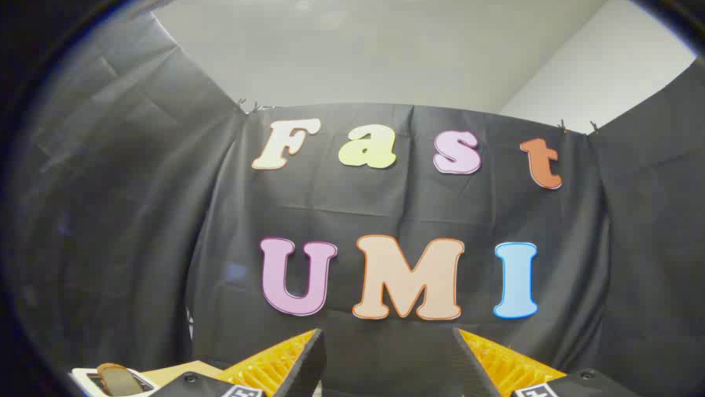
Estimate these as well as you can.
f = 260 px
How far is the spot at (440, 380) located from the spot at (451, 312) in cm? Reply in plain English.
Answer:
A string stretched from the spot at (440, 380) to the spot at (451, 312) would measure 28.6 centimeters.
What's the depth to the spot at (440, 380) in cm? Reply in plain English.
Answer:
The spot at (440, 380) has a depth from the camera of 58.7 centimeters.
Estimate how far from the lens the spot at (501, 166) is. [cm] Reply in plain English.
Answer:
The range from the camera to the spot at (501, 166) is 90.3 centimeters.
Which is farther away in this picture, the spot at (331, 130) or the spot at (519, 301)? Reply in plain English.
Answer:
Of the spot at (331, 130) and the spot at (519, 301), the more remote from the camera is the spot at (331, 130).
